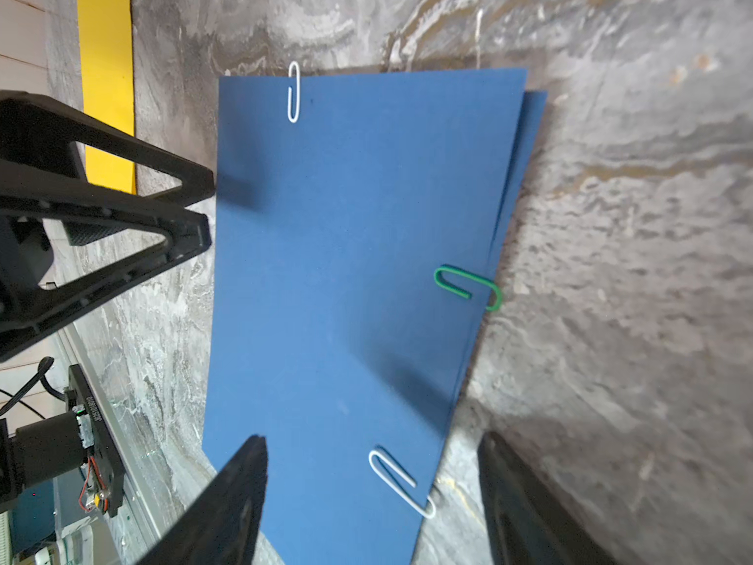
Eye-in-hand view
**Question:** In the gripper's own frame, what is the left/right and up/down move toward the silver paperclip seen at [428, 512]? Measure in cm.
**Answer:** To point right at the silver paperclip seen at [428, 512], I need to shift 1.8 cm right and 3.3 cm down.

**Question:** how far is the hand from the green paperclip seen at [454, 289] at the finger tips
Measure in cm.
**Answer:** The distance from the fingertips to the green paperclip seen at [454, 289] is 5.0 cm.

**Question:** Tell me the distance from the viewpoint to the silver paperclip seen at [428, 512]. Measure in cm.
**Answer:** The camera's distance to the silver paperclip seen at [428, 512] comes out to 11.3 cm.

